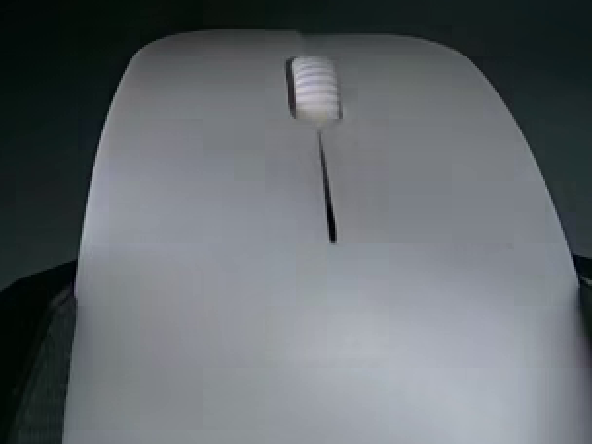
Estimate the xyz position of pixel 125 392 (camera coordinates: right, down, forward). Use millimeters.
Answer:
(-17, 17, 75)

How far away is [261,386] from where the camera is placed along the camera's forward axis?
76 mm

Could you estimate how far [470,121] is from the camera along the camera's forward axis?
0.322 feet

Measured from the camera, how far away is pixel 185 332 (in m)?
0.079

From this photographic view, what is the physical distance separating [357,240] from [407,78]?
0.027 meters

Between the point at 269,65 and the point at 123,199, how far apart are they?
27 millimetres

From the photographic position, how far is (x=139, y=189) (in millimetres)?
86

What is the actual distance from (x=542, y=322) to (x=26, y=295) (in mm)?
55

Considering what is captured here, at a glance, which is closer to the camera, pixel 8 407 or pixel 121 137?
pixel 8 407

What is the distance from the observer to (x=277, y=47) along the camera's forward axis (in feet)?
0.333

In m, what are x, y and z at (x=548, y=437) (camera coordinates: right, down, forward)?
(0.025, 0.021, 0.077)

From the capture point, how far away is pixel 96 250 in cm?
8.2

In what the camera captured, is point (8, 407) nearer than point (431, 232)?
Yes

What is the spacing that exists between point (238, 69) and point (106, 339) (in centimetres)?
4.0

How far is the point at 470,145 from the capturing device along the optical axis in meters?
0.096

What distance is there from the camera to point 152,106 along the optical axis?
0.094 metres

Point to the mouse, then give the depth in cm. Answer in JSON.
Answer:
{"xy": [326, 370], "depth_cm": 7.8}

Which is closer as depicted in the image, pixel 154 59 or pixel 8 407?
pixel 8 407
